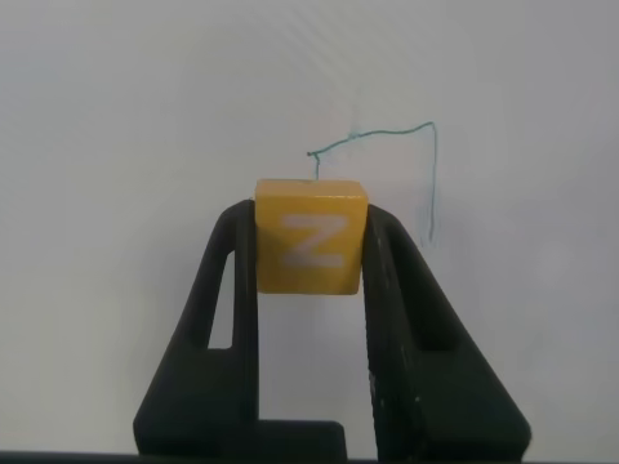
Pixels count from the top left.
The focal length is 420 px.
The estimated depth of the spot at pixel column 38, row 96 from the camera is 0.15 meters.
Taking depth into account, the spot at pixel column 419, row 170 and the spot at pixel column 262, row 416 are 0.14 meters apart.
The spot at pixel column 285, row 26 lies at roughly 0.15 meters from the camera.
In camera coordinates, the spot at pixel column 192, row 415 has a depth of 0.07 meters.
The spot at pixel column 419, row 170 appears at a camera distance of 0.17 meters.
A straight line from the spot at pixel column 301, row 156 to the spot at pixel column 192, row 415 would be 0.12 meters long.
The spot at pixel column 285, row 26 lies at a distance from the spot at pixel column 38, row 96 of about 0.10 meters.
The spot at pixel column 261, row 246 lies at roughly 0.12 meters from the camera.
